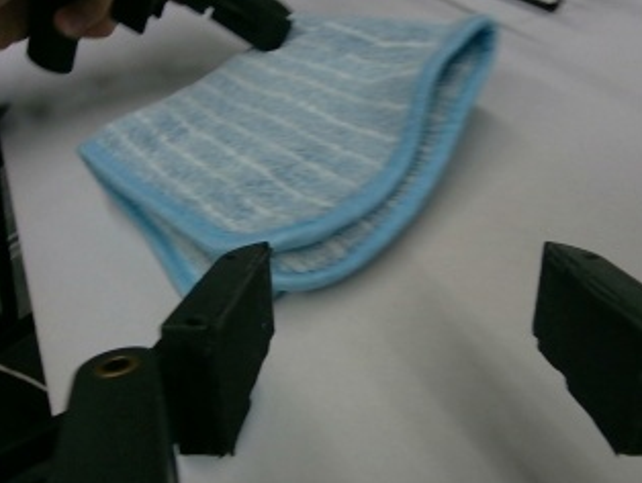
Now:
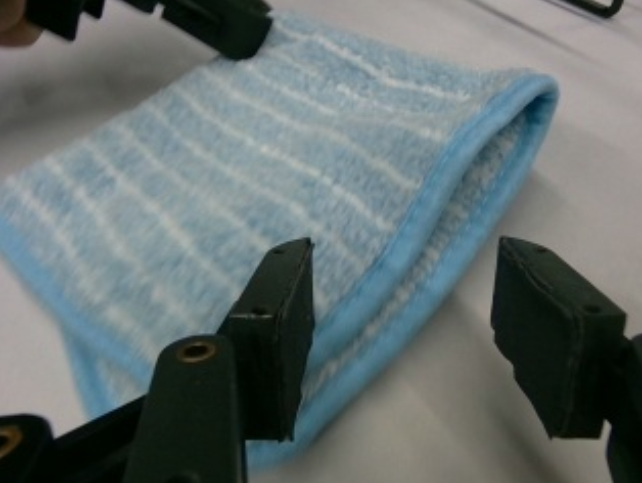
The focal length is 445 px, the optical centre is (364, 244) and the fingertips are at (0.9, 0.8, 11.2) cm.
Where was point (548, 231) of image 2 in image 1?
[505, 160]
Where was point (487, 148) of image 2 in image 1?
[448, 72]
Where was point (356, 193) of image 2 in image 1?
[372, 128]
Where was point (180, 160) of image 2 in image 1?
[237, 115]
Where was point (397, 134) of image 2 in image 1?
[390, 85]
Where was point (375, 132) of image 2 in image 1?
[374, 86]
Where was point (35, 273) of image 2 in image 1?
[139, 186]
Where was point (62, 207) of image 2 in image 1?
[151, 147]
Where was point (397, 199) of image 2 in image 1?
[397, 119]
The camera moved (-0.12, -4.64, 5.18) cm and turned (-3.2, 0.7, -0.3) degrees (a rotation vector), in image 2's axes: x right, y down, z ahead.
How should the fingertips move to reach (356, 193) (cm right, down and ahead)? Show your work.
Match in image 1: (372, 128)
Lens distortion: small
Corrected for the turn = (372, 128) rotated by (3.2, -0.7, 0.3) degrees = (367, 101)
Parallax in y = 101 − 193 = -92 px
Pixels from centre = 101 − 244 = -143 px
Depth = (focal length × move down − pixels from centre × move ahead) ÷ parallax = (445 × (-4.64) − (-143) × 5.18) ÷ (-92) = (-2064.8 − (-740.74)) ÷ (-92) = -1324.06 ÷ (-92) = 14.4 cm
Right of the camera = (x − centre x) × depth ÷ focal length = (356 − 364) × 14.4 ÷ 445 = -0.3 cm
Down from the camera = (y − centre y) × depth ÷ focal length = (193 − 244) × 14.4 ÷ 445 = -1.7 cm
Offset = (right, down, depth) − fingertips = (-0.3, -1.7, 14.4) − (0.9, 0.8, 11.2) = (-1.2, -2.5, 3.2) cm
Would the fingertips close on that exact spot? no
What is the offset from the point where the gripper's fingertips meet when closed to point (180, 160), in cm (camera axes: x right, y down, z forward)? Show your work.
Match in image 1: (237, 115)
Lens distortion: small
Corrected for the turn = (237, 115) rotated by (3.2, -0.7, 0.3) degrees = (229, 86)
Parallax in y = 86 − 160 = -74 px
Pixels from centre = 86 − 244 = -158 px
Depth = (focal length × move down − pixels from centre × move ahead) ÷ parallax = (445 × (-4.64) − (-158) × 5.18) ÷ (-74) = (-2064.8 − (-818.44)) ÷ (-74) = -1246.36 ÷ (-74) = 16.8 cm
Right of the camera = (x − centre x) × depth ÷ focal length = (180 − 364) × 16.8 ÷ 445 = -6.9 cm
Down from the camera = (y − centre y) × depth ÷ focal length = (160 − 244) × 16.8 ÷ 445 = -3.2 cm
Offset = (right, down, depth) − fingertips = (-6.9, -3.2, 16.8) − (0.9, 0.8, 11.2) = (-7.8, -4.0, 5.6) cm
Would the fingertips close on that exact spot? no
